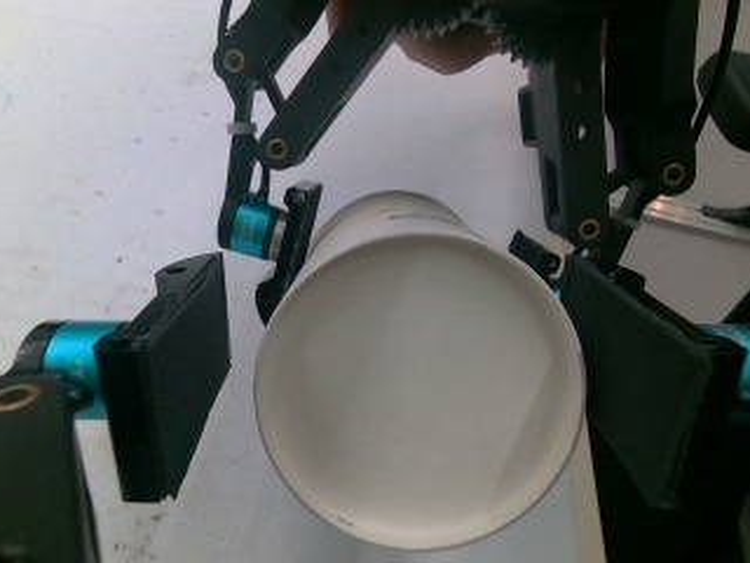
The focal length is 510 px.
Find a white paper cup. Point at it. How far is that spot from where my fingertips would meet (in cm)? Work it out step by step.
Where the fingertips would meet: pixel (390, 314), depth: about 11.4 cm
White paper cup: pixel (420, 376), depth: about 8.1 cm
Forward = object depth - fingertip depth = 8.1 - 11.4 = -3.3 cm
Right of the fingertips: about 0.2 cm
Down from the fingertips: about 0.8 cm
Total distance = sqrt(forward^2 + right^2 + down^2) = sqrt((-3.3)^2 + 0.2^2 + 0.8^2) = 3.4 cm
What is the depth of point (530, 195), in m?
0.280
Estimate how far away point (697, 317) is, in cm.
96.2
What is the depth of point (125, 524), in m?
0.167
